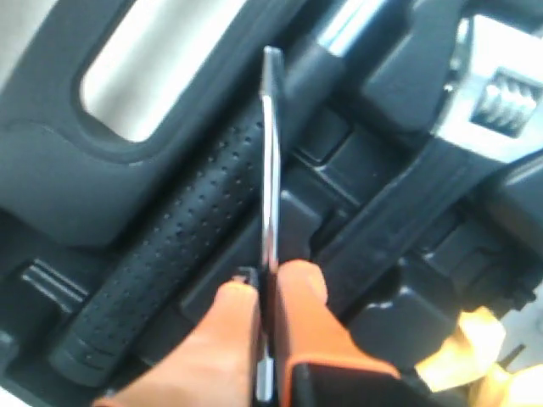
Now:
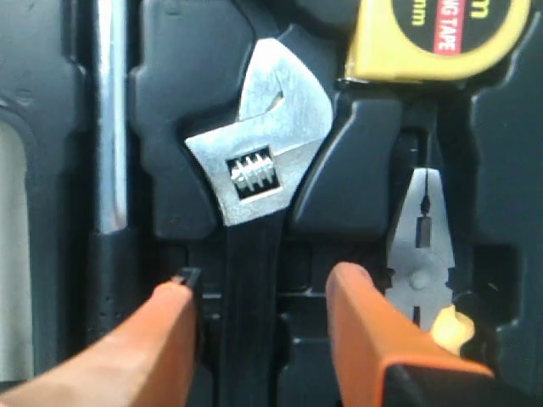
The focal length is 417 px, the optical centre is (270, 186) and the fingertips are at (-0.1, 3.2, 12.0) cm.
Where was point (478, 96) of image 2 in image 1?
out of view
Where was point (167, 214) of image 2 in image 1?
[392, 76]
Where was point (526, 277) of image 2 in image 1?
out of view
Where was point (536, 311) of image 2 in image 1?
out of view
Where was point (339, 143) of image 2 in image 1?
out of view
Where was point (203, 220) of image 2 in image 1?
[418, 110]
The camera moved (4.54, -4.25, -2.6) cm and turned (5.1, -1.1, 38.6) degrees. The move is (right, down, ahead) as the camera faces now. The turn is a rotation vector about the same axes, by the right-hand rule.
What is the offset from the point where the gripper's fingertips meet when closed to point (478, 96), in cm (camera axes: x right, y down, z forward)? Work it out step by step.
Match in image 1: out of view, so can't triangulate
Estimated depth ≈ 13.9 cm
Right of the camera = (x - centre x) · depth / focal length = (478 - 270) · 13.9 / 417 = 6.9 cm
Down from the camera = (y - centre y) · depth / focal length = (96 - 186) · 13.9 / 417 = -3.0 cm
From the fingertips = (right, down, depth) - fingertips = (6.9, -3.0, 13.9) - (-0.1, 3.2, 12.0) = (7.0, -6.2, 1.9) cm
Between the fingers? no
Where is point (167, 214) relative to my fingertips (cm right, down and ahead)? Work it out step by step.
Match in image 1: (392, 76)
Lens distortion: small
With the camera's turn undone = (392, 76) rotated by (-5.1, 1.1, -38.6) degrees = (315, 59)
Shift in y = 59 - 214 = -155 px
Pixels from centre = 59 - 186 = -127 px
Depth = (focal length · move down - pixels from centre · move ahead) / shift = (417 · (-4.25) - (-127) · (-2.6)) / (-155) = (-1772.25 - 330.2) / (-155) = -2102.45 / (-155) = 13.6 cm
Right of the camera = (x - centre x) · depth / focal length = (167 - 270) · 13.6 / 417 = -3.4 cm
Down from the camera = (y - centre y) · depth / focal length = (214 - 186) · 13.6 / 417 = 0.9 cm
From the fingertips = (right, down, depth) - fingertips = (-3.4, 0.9, 13.6) - (-0.1, 3.2, 12.0) = (-3.3, -2.3, 1.6) cm
Between the fingers? no
